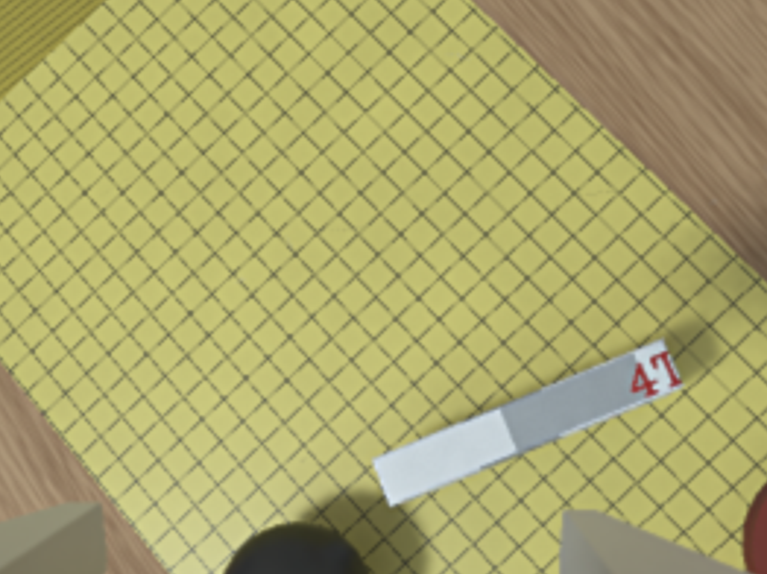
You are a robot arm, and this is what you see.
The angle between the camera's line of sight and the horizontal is 74 degrees.
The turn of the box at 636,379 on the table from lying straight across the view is 21 degrees.
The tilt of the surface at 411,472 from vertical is 89 degrees.
